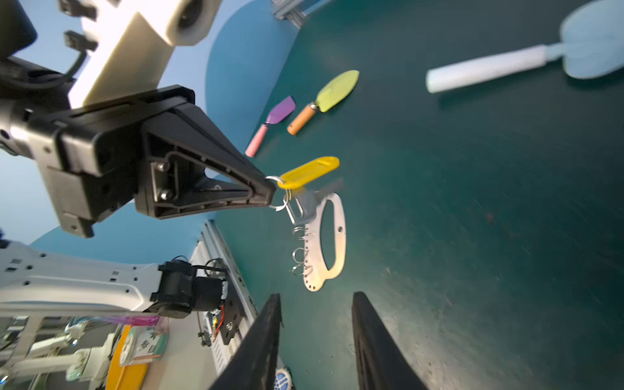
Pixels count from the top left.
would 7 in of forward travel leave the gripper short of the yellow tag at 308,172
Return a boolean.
False
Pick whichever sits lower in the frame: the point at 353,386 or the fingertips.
The point at 353,386
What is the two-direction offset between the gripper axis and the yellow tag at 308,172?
Left 0.1 in and up 1.0 in
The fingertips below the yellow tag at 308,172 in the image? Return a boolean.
True
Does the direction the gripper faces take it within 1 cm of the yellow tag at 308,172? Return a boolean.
False
